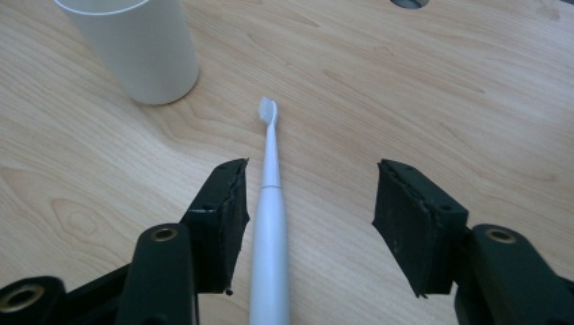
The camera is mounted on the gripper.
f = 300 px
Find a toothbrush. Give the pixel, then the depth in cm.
<270, 224>, 20.1 cm

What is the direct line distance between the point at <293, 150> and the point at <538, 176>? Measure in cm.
20.2

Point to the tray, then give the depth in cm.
No tray visible.

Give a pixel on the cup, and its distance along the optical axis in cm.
<140, 46>, 20.4 cm

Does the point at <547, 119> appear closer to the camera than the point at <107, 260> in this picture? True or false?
False.

